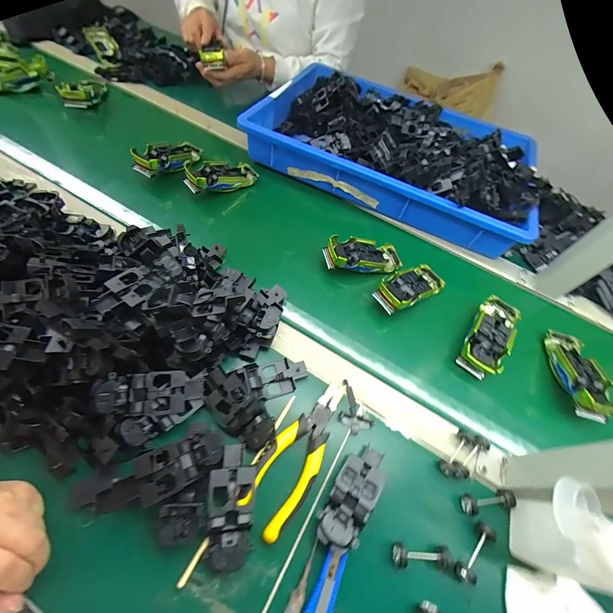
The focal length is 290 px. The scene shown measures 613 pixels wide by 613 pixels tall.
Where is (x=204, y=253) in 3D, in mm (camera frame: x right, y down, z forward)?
(-158, -81, 441)

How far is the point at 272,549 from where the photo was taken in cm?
27.6

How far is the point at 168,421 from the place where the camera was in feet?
0.997

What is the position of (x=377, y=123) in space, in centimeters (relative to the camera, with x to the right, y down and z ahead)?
(15.3, -39.2, 61.3)

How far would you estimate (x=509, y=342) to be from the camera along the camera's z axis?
1.332 feet

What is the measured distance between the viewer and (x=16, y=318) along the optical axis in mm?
293

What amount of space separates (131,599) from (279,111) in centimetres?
77.2

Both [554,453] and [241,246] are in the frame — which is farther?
[241,246]

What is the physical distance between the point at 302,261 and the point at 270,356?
0.588 ft

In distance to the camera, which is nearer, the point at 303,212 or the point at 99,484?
the point at 99,484

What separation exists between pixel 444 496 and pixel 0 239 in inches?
22.59

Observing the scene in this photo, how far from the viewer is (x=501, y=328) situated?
418 mm

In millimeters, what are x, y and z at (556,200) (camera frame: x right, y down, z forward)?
(496, -210, 568)

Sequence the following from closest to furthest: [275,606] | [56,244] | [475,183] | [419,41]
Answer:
1. [275,606]
2. [56,244]
3. [475,183]
4. [419,41]

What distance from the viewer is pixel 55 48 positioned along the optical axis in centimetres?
61.9

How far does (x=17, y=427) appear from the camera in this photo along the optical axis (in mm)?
273

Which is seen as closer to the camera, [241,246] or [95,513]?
[95,513]

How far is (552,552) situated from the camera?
258 millimetres

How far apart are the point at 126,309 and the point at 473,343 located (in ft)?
1.466

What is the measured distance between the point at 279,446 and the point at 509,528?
26.4 cm

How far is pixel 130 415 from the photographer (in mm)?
288

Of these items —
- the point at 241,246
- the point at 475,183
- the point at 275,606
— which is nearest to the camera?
the point at 275,606

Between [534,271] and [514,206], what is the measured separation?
12.5 centimetres
